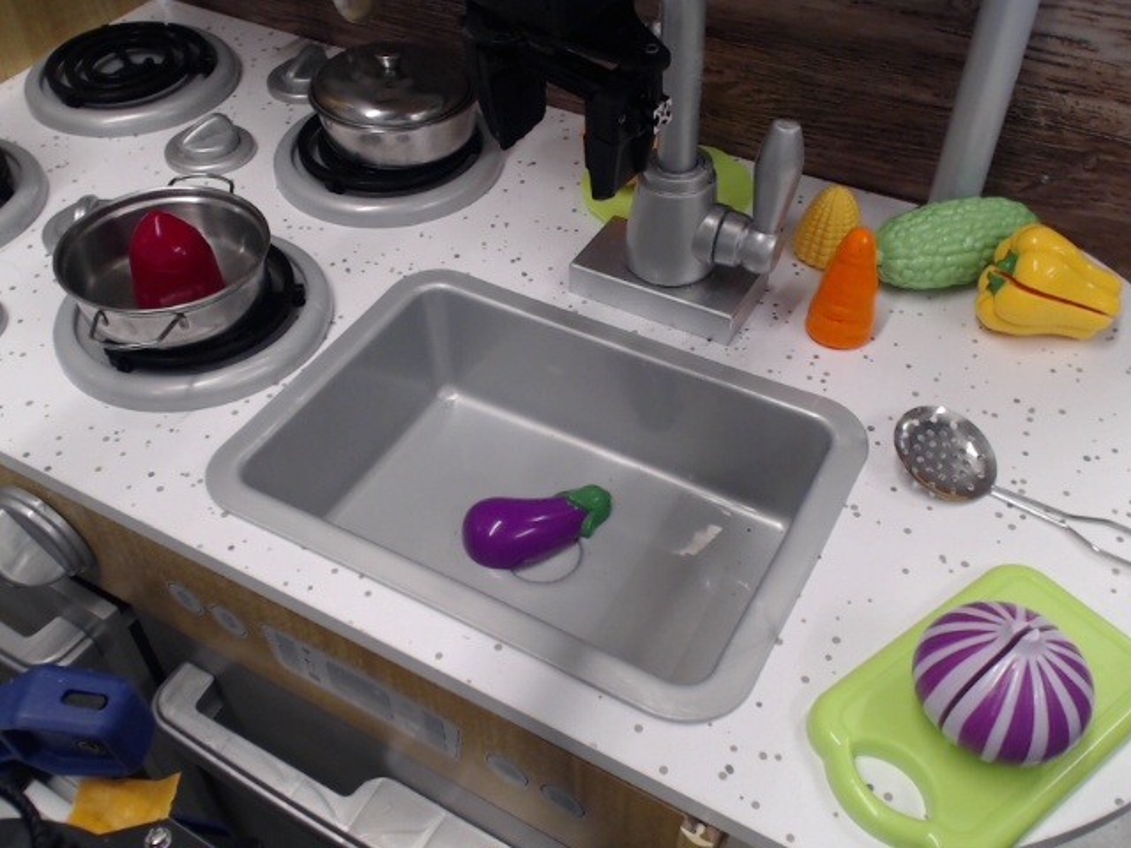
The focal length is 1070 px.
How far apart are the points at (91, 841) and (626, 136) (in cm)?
28.4
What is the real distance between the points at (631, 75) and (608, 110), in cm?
1.6
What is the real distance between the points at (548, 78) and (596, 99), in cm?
3.6
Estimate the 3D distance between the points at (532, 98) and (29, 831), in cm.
32.3
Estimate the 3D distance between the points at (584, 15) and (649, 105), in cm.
4.0
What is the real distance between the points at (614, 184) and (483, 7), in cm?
8.6
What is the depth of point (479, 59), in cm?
41.9
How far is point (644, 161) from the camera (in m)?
0.426
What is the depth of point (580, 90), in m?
0.403
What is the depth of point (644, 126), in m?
0.390
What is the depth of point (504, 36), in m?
0.418
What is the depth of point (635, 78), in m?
0.383
